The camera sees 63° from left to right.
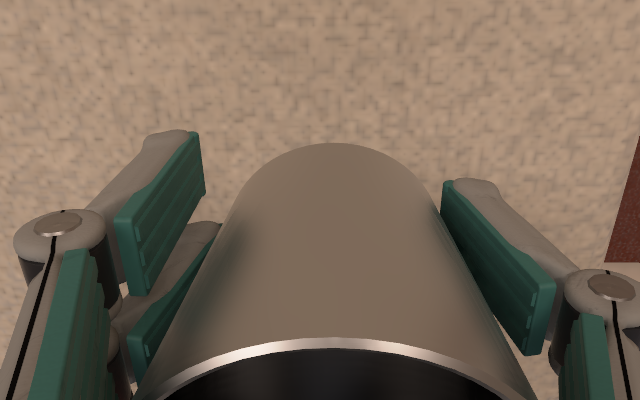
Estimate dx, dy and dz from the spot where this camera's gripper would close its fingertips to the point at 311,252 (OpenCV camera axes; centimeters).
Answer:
(-0.5, 0.0, -5.0)

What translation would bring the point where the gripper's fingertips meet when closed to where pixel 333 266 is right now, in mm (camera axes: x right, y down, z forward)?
(-1, 2, -55)

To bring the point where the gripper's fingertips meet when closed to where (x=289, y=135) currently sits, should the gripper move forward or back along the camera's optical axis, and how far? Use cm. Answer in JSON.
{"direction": "forward", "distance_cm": 6.0}

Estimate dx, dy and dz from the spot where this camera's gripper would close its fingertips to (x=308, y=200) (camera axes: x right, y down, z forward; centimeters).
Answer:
(-0.6, -0.8, -3.1)

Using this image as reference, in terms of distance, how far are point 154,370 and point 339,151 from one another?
0.232 feet

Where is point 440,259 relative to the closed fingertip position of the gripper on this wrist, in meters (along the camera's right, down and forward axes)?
(0.018, 0.002, -0.042)

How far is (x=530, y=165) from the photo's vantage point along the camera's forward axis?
19.6 centimetres

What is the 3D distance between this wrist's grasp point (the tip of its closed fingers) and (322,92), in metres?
0.07

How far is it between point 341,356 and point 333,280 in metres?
0.08

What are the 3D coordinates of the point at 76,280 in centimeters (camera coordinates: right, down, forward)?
(-3.7, 1.2, 7.8)

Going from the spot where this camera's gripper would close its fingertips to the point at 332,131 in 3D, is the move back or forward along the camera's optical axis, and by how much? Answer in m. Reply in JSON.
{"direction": "forward", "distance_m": 0.059}

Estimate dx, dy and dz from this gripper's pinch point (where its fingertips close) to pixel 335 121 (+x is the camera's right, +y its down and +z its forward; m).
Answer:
(0.002, -0.037, 0.057)

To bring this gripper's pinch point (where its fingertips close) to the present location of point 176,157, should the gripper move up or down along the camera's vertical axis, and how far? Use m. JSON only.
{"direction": "up", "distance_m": 0.018}

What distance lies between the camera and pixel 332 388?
0.14m

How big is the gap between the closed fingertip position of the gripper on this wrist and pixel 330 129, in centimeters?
6.7

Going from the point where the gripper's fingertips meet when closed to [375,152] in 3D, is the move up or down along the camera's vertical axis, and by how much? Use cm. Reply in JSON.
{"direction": "up", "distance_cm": 2.0}

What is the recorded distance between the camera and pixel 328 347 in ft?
0.20

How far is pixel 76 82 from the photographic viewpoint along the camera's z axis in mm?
184

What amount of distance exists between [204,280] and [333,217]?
25 millimetres

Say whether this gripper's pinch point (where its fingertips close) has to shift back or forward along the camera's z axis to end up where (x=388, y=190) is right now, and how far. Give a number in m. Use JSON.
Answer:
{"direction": "back", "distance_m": 0.022}
